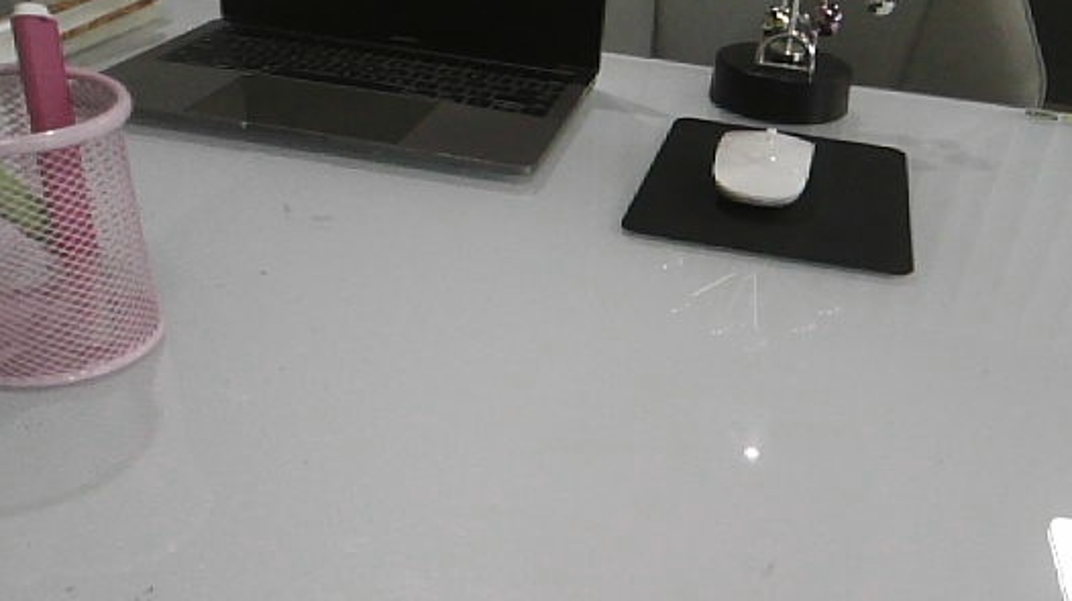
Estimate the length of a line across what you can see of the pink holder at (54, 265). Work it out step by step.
Real size ≈ 12.4 cm
Edge pixels: (72, 70), (72, 381)
Size in the image = 381 - 70 = 311 px
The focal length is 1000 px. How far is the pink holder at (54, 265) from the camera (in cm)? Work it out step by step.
Depth = focal length × real size / size in the image = 1000 × 12.4 / 311 = 39.9 cm
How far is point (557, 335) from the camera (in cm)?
46.6
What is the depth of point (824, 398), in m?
0.443
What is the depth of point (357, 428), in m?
0.393
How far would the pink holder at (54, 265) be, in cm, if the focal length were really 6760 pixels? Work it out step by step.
Depth = focal length × real size / size in the image = 6760 × 12.4 / 311 = 269.5 cm
